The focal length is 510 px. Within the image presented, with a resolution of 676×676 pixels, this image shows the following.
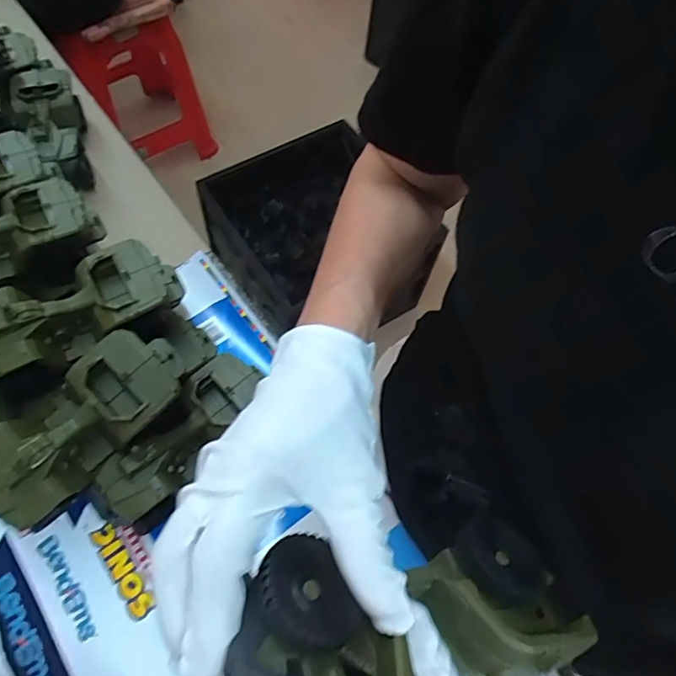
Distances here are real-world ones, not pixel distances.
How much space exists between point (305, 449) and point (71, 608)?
1.216 ft

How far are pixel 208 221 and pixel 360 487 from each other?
1.063 m

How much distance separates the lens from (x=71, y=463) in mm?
414

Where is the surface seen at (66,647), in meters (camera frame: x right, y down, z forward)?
(-0.234, 0.267, 0.420)

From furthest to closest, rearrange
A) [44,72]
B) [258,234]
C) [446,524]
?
[258,234], [44,72], [446,524]

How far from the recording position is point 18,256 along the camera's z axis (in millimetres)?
460

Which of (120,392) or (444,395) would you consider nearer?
(444,395)

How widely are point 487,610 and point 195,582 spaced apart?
0.131 metres

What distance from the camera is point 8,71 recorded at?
656 mm

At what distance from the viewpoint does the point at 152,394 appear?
409 mm

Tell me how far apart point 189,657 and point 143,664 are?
0.989ft

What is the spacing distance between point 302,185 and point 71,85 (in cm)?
67.6

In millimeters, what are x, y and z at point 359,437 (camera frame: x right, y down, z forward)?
(9, 45, 230)

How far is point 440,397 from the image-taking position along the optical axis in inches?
13.35

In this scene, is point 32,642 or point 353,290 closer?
point 353,290

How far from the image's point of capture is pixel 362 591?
0.669 ft

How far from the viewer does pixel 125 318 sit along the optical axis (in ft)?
1.428

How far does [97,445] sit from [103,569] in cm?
12.1

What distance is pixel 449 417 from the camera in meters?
0.329

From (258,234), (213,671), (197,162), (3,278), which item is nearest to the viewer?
(213,671)

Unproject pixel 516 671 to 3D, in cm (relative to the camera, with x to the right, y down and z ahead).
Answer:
(7.9, 14.9, 23.0)

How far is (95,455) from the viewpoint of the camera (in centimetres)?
43.1

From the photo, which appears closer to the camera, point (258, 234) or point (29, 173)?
point (29, 173)
